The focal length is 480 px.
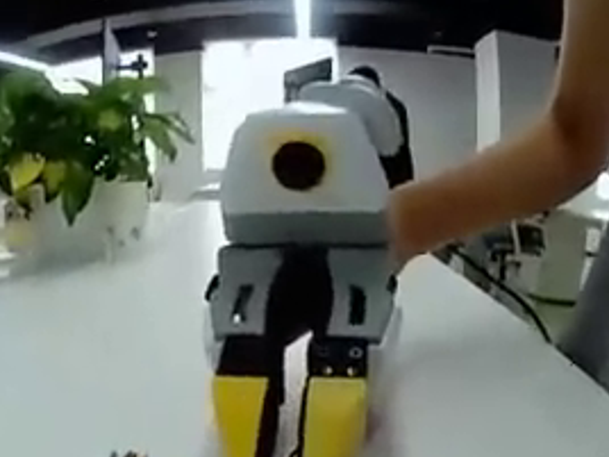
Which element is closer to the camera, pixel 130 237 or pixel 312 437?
pixel 312 437

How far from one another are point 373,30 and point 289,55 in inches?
39.23

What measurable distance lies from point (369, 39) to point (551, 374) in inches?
220.32

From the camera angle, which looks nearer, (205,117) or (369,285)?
(369,285)

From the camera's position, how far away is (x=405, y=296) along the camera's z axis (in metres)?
0.487

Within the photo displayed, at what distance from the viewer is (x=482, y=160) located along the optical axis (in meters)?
0.348

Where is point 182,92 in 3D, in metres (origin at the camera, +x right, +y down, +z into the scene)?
(-1.366, -1.637, 5.338)

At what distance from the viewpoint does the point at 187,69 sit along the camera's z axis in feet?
17.473

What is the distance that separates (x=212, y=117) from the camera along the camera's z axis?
534.9cm

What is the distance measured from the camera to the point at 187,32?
5.181 metres

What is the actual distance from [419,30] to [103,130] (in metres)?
5.129

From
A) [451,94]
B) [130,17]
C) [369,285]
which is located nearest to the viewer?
[369,285]

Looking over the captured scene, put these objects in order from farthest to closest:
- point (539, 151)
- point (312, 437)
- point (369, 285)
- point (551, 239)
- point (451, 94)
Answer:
point (451, 94) > point (551, 239) > point (539, 151) > point (369, 285) > point (312, 437)

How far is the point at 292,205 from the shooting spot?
8.53 inches

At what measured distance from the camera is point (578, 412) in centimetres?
23.7

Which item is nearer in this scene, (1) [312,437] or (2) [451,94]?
(1) [312,437]

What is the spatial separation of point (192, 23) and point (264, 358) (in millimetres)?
5642

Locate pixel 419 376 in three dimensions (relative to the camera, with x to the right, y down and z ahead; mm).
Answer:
(74, 92, 290)

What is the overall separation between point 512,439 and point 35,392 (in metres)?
0.282

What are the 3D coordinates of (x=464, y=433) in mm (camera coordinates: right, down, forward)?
(84, 101, 220)

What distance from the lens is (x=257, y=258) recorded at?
0.230 m

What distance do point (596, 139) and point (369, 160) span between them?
245mm

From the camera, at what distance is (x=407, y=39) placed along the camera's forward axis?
5255mm
